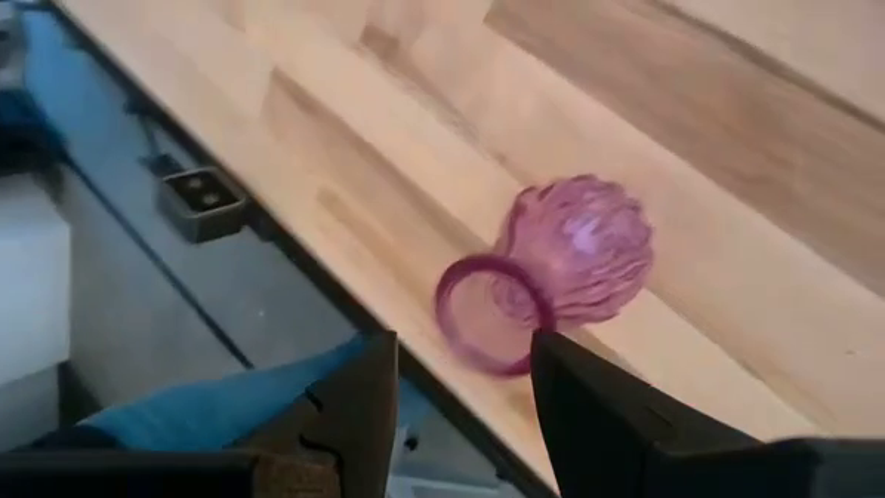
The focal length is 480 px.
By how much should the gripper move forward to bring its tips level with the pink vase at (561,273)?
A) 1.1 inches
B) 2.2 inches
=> B) 2.2 inches
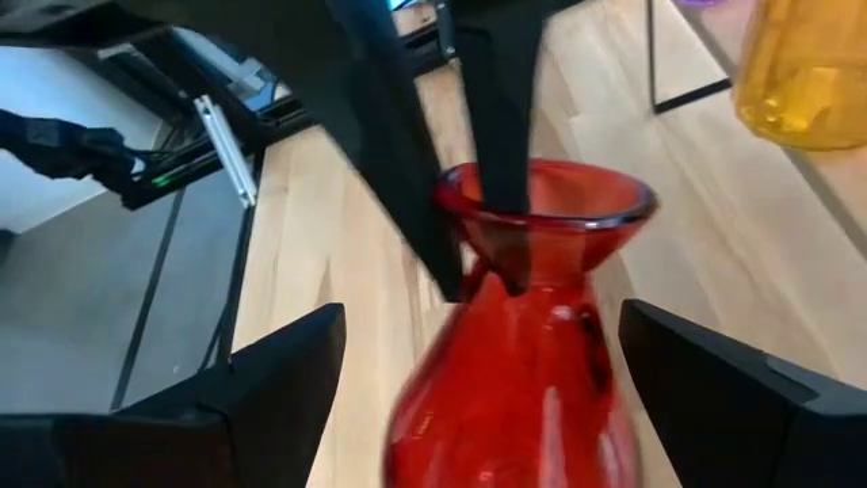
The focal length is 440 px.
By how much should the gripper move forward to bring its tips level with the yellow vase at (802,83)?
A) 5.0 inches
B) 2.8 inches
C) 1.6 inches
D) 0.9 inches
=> B) 2.8 inches
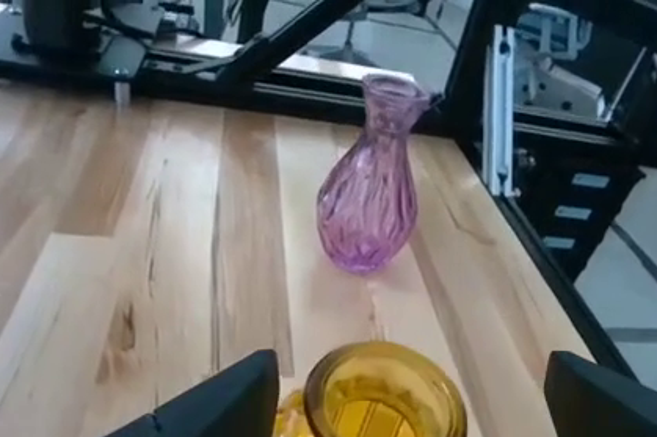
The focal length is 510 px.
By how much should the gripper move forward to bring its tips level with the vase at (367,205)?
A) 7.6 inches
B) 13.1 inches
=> A) 7.6 inches
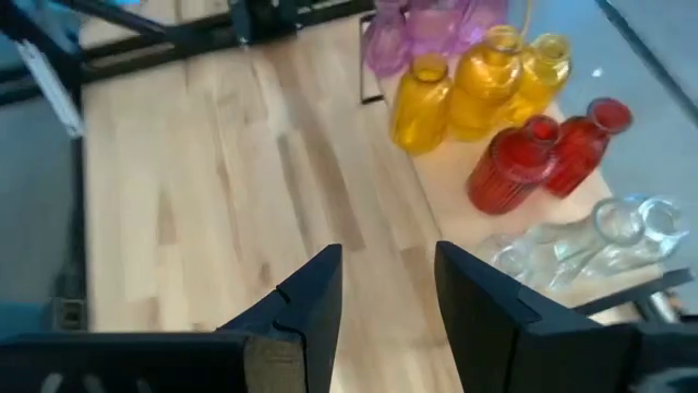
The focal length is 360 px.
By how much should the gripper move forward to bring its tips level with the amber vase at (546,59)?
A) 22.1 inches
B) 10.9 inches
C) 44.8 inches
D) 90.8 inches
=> B) 10.9 inches
